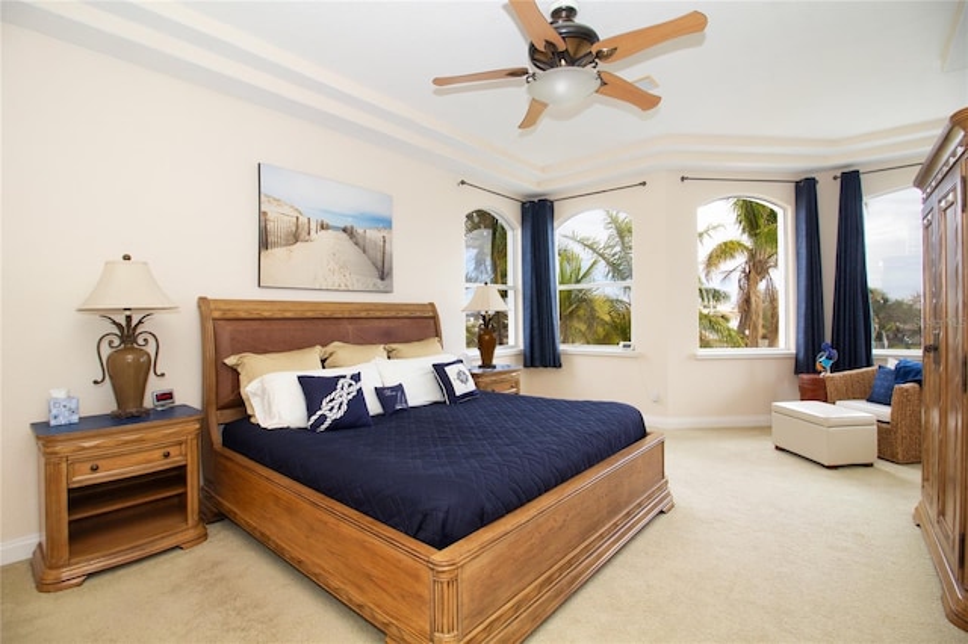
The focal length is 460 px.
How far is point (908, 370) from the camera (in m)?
3.996
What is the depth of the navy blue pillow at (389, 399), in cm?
302.0
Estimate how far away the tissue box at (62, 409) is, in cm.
230.5
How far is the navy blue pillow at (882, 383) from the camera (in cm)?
414.1
